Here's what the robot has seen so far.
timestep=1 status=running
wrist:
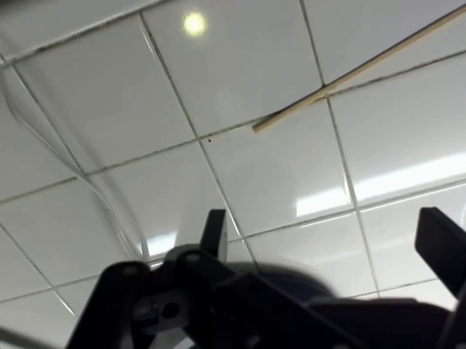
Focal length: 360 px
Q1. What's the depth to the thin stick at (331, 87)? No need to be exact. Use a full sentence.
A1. From the lens, the thin stick at (331, 87) is about 27 cm away.

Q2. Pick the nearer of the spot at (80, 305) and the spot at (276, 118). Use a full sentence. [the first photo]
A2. Of the spot at (80, 305) and the spot at (276, 118), the lower depth value goes to the spot at (276, 118).

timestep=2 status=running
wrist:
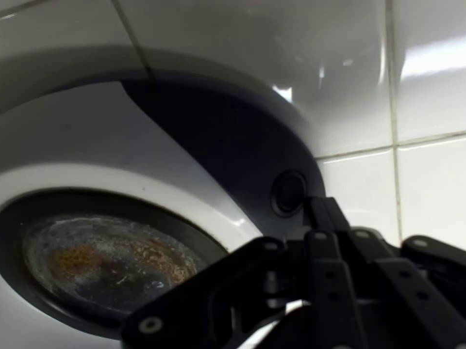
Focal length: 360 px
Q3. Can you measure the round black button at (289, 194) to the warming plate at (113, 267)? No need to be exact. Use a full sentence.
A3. The vector from the round black button at (289, 194) to the warming plate at (113, 267) has a length of 10 cm.

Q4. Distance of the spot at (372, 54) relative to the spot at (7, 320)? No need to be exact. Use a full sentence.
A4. Measured point to point, the spot at (7, 320) and the spot at (372, 54) are 24 cm apart.

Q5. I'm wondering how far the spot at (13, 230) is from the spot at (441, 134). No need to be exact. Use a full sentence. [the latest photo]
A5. The estimated distance from the spot at (13, 230) to the spot at (441, 134) is 22 cm.

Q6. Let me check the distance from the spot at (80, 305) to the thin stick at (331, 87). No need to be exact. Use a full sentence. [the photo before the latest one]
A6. Going straight from the spot at (80, 305) to the thin stick at (331, 87) covers 36 cm.

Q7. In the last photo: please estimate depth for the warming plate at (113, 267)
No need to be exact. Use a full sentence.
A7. In camera coordinates, the warming plate at (113, 267) has a depth of 19 cm.

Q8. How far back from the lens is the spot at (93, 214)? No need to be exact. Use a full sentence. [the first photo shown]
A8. In camera coordinates, the spot at (93, 214) has a depth of 35 cm.

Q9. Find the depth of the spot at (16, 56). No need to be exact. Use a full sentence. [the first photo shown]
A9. Along the camera's viewing axis, the spot at (16, 56) is 29 cm out.

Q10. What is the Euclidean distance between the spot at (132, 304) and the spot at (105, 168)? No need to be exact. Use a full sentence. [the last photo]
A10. As the crow flies, the spot at (132, 304) to the spot at (105, 168) is 10 cm.

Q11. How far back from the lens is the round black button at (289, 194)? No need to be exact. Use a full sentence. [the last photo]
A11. The camera is separated from the round black button at (289, 194) by 17 cm.

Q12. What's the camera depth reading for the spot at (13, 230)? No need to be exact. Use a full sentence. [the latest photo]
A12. The depth of the spot at (13, 230) is 18 cm.

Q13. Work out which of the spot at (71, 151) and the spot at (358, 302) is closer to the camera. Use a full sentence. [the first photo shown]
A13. Of the two, the spot at (71, 151) and the spot at (358, 302), the one nearest the camera is the spot at (358, 302).

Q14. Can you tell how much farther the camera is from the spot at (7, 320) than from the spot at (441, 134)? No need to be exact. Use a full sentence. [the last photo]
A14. The depth gap between the spot at (441, 134) and the farther spot at (7, 320) is 4 cm.

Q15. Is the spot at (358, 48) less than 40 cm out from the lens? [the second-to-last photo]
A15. yep

